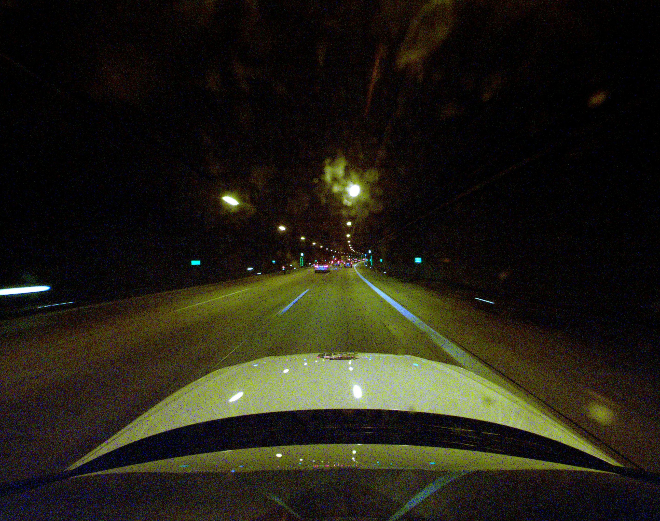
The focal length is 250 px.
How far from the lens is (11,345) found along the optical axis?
4.60 metres

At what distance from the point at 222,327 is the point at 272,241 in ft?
104

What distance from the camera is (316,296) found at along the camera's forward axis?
418 inches

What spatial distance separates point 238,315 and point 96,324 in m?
3.26

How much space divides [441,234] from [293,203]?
8.70 metres

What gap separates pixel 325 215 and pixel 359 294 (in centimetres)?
1038

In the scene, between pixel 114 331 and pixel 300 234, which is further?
pixel 300 234

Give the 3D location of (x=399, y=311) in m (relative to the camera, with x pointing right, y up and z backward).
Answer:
(1.90, -1.52, -7.23)

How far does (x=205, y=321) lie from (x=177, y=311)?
2191 mm

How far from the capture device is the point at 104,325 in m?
6.04

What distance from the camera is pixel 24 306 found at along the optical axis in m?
8.02

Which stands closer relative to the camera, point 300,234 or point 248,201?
point 248,201

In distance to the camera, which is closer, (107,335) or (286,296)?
(107,335)

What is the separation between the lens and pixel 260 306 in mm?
8136

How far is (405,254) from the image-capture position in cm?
2127

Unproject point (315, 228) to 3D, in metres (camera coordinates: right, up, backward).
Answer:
(-2.11, 3.27, -27.09)

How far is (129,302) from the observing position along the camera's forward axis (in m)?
9.45

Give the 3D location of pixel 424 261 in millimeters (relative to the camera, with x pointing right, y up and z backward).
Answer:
(5964, -171, -16350)

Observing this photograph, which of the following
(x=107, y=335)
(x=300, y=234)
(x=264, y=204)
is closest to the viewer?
(x=107, y=335)

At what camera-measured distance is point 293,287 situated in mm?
14002

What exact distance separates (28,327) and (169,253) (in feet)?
32.5

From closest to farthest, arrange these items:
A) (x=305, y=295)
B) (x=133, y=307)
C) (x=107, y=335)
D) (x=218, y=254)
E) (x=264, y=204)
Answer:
(x=107, y=335) → (x=133, y=307) → (x=305, y=295) → (x=264, y=204) → (x=218, y=254)

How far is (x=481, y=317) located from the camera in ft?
20.7
